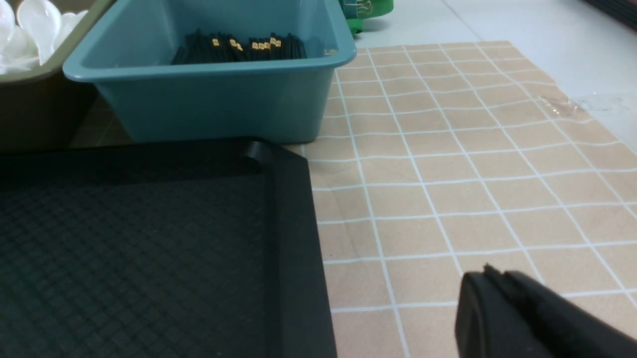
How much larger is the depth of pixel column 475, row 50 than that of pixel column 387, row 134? About 157 mm.
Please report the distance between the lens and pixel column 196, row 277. Depth: 293 mm.
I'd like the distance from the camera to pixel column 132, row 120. Pixel column 132, row 120 sits about 379 mm away.
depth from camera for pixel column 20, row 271 The depth is 298 mm.
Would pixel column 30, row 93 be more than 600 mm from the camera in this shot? no
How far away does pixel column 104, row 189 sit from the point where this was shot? The depth is 365 mm.
